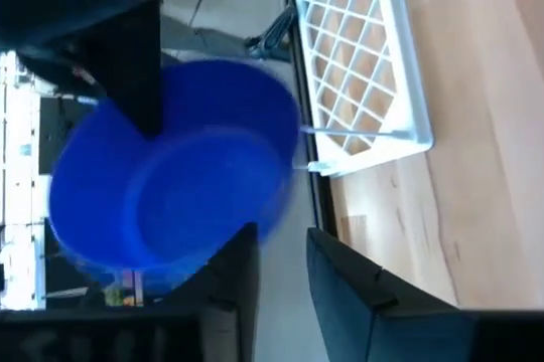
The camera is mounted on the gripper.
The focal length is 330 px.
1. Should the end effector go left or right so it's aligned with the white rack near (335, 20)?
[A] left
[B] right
B
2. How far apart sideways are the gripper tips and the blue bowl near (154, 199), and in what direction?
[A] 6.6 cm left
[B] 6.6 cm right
A
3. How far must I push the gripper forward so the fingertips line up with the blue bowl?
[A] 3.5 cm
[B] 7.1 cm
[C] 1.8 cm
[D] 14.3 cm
B
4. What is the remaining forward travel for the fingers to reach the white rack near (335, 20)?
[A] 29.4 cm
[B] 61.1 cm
A
